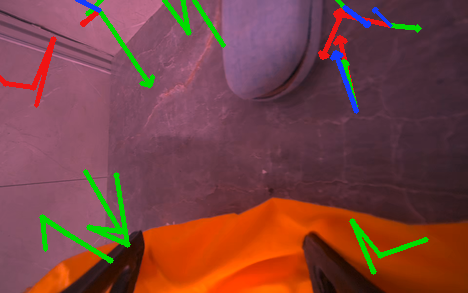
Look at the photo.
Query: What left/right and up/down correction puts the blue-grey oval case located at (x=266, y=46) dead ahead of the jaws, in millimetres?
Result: 24 mm right and 93 mm up in the gripper's frame.
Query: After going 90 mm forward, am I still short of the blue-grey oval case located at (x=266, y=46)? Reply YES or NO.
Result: NO
